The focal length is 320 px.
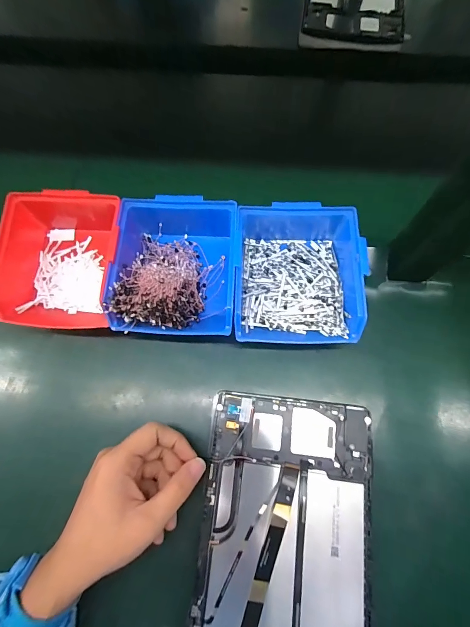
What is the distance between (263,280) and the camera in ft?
1.167

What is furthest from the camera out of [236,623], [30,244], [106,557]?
[30,244]

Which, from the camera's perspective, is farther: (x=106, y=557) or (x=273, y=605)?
(x=273, y=605)

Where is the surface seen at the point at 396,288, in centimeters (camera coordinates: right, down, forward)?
(18.6, -2.8, 37.0)

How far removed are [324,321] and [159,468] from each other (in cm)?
21.4

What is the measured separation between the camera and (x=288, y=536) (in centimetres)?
29.1

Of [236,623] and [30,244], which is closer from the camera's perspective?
[236,623]

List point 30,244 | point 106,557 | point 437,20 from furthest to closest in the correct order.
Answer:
point 437,20 > point 30,244 > point 106,557

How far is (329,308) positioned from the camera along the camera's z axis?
0.336 metres

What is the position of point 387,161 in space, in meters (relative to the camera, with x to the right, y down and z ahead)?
(0.318, -0.316, 0.673)

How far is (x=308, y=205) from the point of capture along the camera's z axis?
0.332 metres

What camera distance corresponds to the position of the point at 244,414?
31.8 centimetres

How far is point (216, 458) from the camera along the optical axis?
0.305 metres

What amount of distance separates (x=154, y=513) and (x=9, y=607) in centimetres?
11.7

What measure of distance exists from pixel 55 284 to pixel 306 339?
285mm

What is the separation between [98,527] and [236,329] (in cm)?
19.4

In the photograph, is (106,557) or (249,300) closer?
(106,557)

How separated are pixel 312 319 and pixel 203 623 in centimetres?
28.2

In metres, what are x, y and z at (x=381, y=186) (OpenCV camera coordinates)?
(0.314, -0.272, 0.693)

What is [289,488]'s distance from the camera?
295 mm

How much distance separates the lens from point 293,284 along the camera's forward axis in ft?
1.146

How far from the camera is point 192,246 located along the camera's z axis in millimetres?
380

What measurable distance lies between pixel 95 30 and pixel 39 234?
0.986 meters
